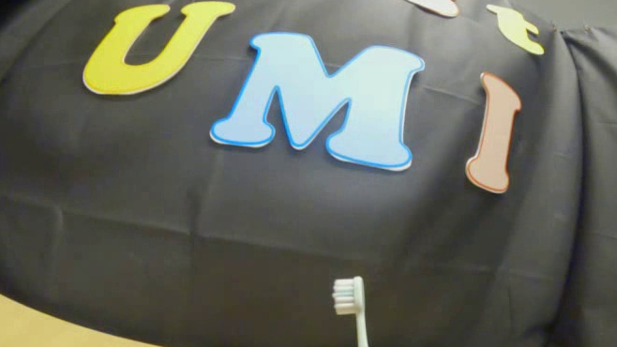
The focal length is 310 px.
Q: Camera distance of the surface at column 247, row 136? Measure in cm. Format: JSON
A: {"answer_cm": 58.5}
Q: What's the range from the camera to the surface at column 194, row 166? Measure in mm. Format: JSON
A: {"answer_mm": 553}
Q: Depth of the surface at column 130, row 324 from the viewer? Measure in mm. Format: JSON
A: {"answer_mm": 453}
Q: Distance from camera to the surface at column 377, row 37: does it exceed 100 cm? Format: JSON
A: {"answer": false}
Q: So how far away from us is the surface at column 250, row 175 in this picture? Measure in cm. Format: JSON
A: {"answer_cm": 56.2}
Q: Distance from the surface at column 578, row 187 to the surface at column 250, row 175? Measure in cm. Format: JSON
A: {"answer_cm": 93.3}
